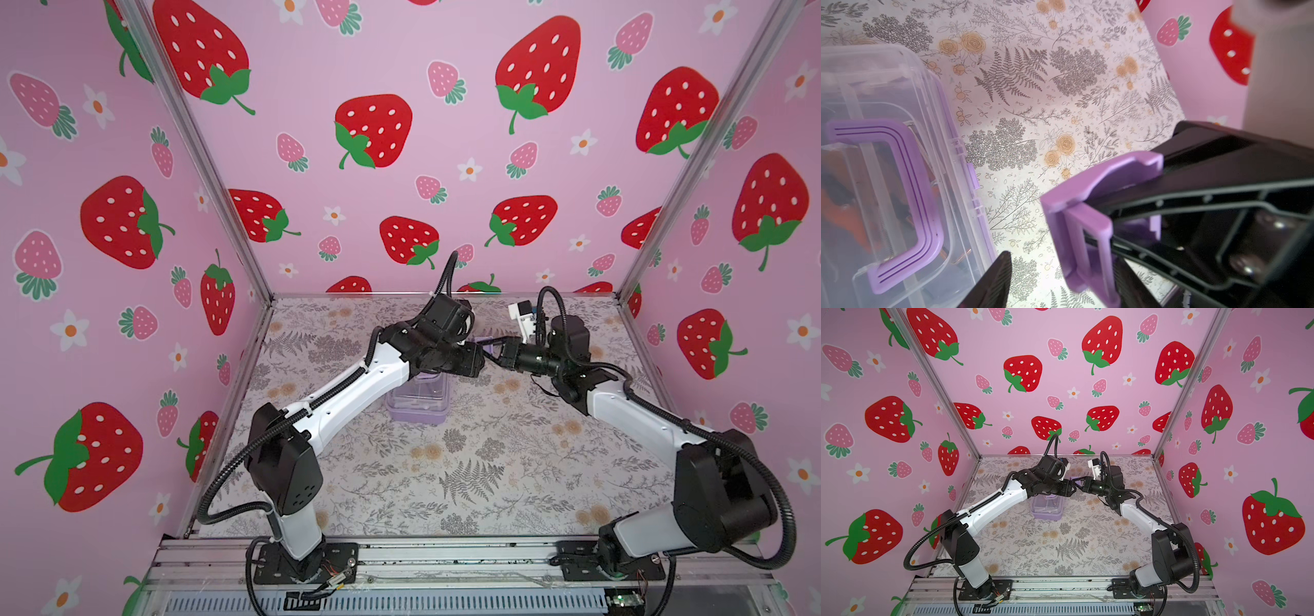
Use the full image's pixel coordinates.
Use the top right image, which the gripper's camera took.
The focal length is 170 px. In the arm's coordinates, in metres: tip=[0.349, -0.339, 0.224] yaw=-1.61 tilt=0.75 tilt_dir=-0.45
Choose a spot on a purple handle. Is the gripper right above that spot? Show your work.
Purple handle: pixel (921, 187)
Spot straight below the gripper: (1058, 261)
Offset right in the picture ≈ -0.095 m
Offset up in the picture ≈ 0.043 m
Picture right, in the arm's axes = (cos(yaw), sin(yaw)) = (cos(-1.61), sin(-1.61)) = (-0.039, -0.999)
Picture up, in the arm's axes = (-sin(yaw), cos(yaw)) = (0.999, -0.039)
Move = offset right × picture right + offset up × picture up = -0.095 × (-0.039, -0.999) + 0.043 × (0.999, -0.039) = (0.047, 0.093) m
Goal = tip + move = (0.349, -0.339) + (0.047, 0.093) = (0.396, -0.246) m
Length of the move = √(0.047² + 0.093²) = 0.104 m
Lined up (within 0.02 m)? 0.104 ≥ 0.02, so no
